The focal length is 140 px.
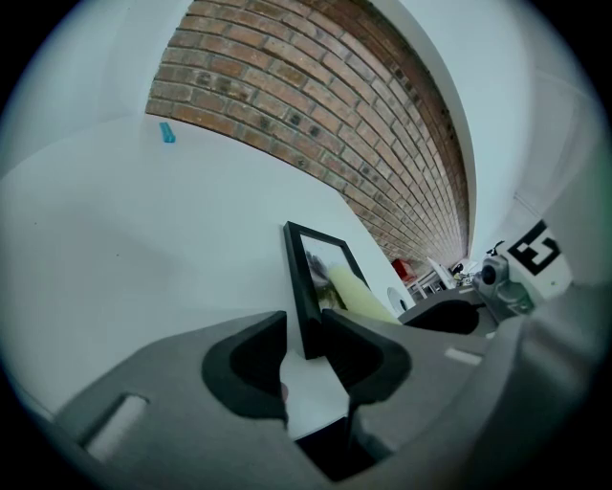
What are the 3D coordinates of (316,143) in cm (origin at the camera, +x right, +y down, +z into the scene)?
(4.3, -36.2, 46.6)

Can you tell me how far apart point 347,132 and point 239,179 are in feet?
1.542

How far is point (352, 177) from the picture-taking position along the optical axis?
0.597m

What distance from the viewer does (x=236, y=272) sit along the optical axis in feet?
0.367

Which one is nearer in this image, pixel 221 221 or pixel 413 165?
pixel 221 221

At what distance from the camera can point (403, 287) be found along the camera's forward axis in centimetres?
29.3

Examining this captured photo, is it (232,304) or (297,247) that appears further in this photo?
(297,247)

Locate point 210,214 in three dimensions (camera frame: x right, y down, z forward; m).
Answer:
(-0.101, -0.029, 0.137)

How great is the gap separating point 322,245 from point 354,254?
0.088 metres

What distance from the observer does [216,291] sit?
0.092m

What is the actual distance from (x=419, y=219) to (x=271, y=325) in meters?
1.288

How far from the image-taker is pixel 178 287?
0.077 m

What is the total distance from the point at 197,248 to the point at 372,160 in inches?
27.48

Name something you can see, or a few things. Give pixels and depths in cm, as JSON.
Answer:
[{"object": "cloth", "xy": [360, 293], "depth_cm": 11.5}]

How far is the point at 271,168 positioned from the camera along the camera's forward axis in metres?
0.345

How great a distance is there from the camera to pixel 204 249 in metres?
0.108

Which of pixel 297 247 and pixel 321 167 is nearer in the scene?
pixel 297 247

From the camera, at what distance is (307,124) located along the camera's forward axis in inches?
16.25
